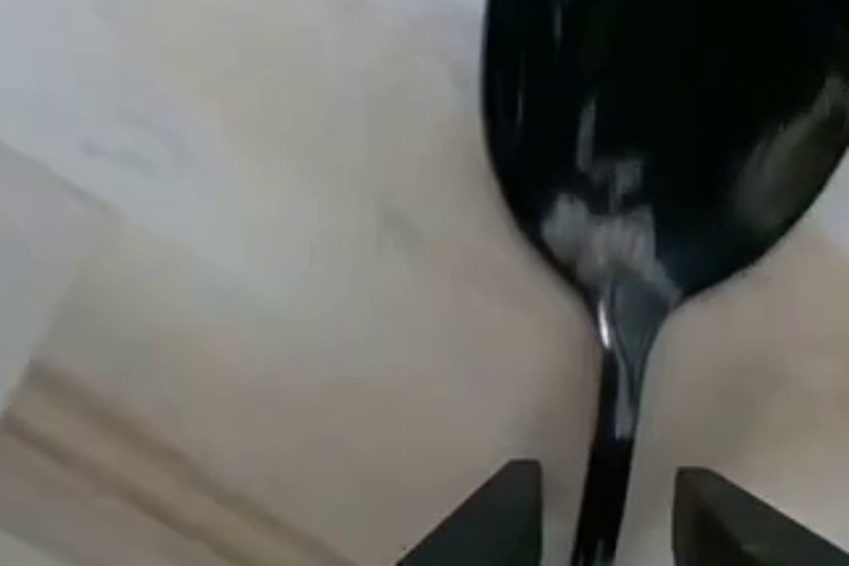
Q1. Would you say the black spoon is less than 4.1 cm from the gripper's fingertips?
A1. No

